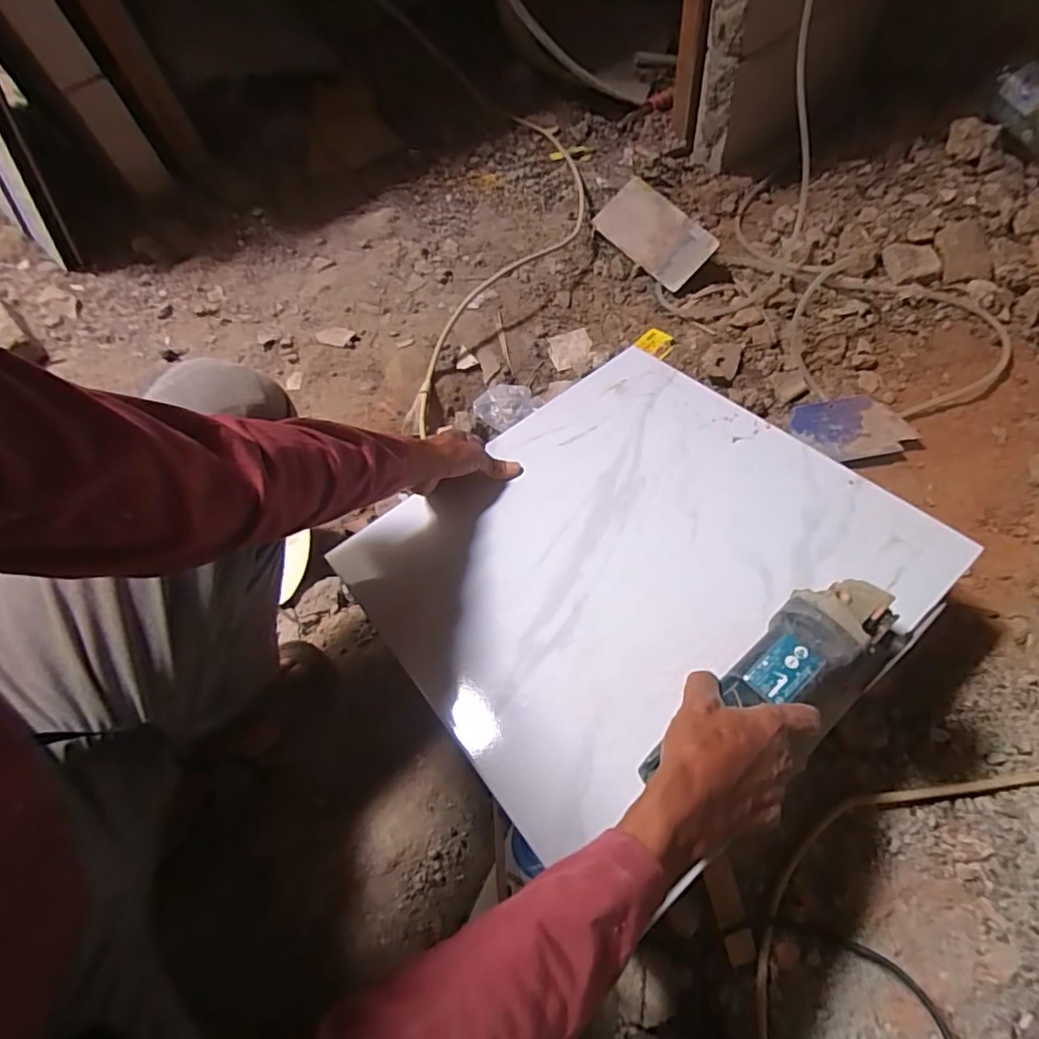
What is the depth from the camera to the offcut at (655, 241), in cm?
101.1
